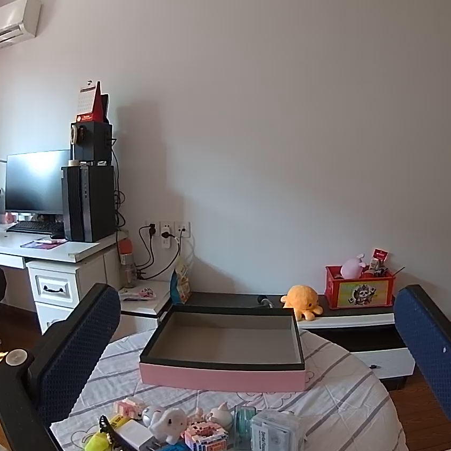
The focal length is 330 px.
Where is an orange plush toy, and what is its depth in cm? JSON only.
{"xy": [302, 300], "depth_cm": 142.9}
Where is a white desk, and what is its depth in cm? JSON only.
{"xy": [27, 254], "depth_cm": 121.8}
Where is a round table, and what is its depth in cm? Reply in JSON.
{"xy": [345, 425], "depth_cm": 37.9}
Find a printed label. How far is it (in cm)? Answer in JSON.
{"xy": [261, 445], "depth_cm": 30.5}
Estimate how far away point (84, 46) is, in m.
1.72
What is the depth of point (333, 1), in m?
1.64
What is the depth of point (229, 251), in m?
1.74
